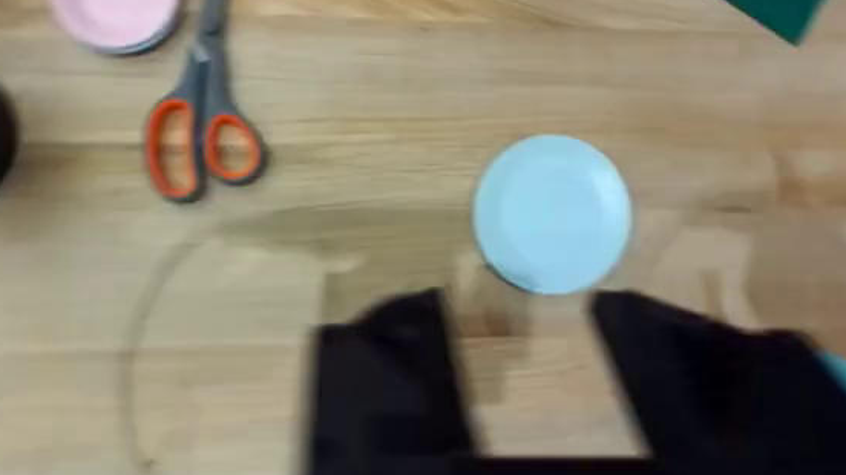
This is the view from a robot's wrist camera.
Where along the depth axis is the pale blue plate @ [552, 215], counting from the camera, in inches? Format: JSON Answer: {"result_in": 15.9}
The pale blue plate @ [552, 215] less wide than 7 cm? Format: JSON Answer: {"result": false}
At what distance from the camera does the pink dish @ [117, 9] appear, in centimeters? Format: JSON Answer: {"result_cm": 37.2}
